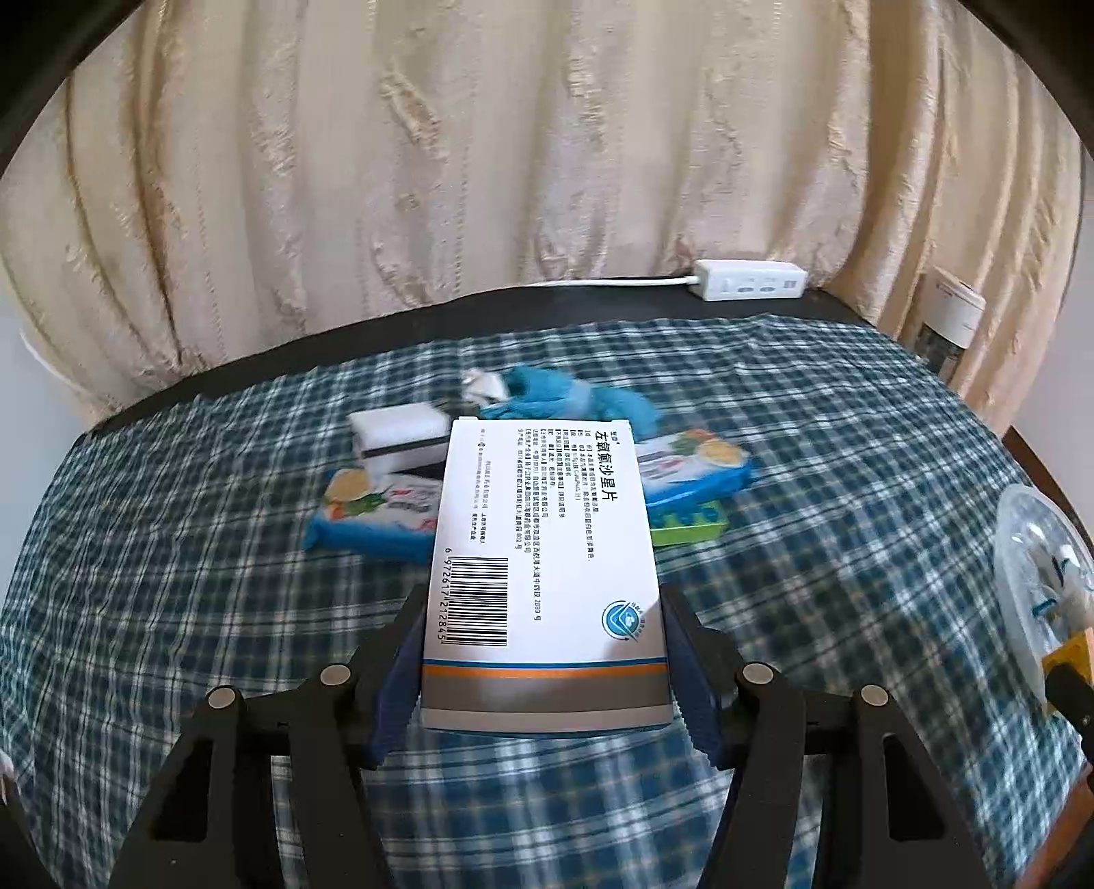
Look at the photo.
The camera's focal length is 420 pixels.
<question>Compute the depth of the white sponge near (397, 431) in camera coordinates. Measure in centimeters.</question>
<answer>Around 22.0 centimeters</answer>
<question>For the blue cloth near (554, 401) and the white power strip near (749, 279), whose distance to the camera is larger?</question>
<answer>The white power strip</answer>
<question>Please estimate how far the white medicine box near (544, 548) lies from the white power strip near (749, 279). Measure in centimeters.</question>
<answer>Around 48.5 centimeters</answer>
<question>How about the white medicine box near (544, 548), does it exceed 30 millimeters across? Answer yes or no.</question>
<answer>Yes</answer>
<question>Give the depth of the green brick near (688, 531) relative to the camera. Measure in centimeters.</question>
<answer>Around 20.6 centimeters</answer>
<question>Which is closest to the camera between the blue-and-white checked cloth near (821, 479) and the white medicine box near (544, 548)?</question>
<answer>The white medicine box</answer>
